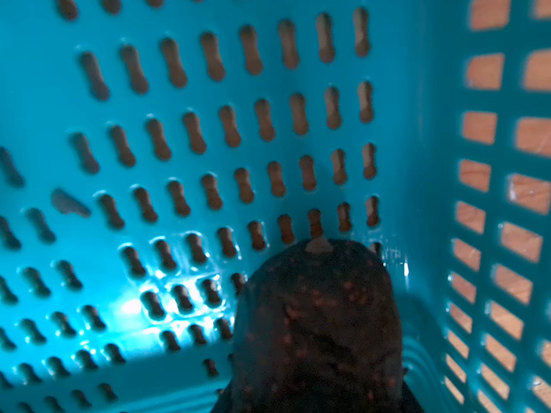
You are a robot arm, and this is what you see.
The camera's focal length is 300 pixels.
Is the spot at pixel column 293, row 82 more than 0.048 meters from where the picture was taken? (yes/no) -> Yes
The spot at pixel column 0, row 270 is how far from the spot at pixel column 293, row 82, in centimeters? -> 9.5 centimeters
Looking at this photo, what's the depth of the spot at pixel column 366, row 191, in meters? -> 0.087 meters
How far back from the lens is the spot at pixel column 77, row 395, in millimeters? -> 115 millimeters
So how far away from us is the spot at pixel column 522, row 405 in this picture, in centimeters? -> 6.6 centimeters
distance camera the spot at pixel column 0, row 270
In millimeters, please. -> 94 millimeters
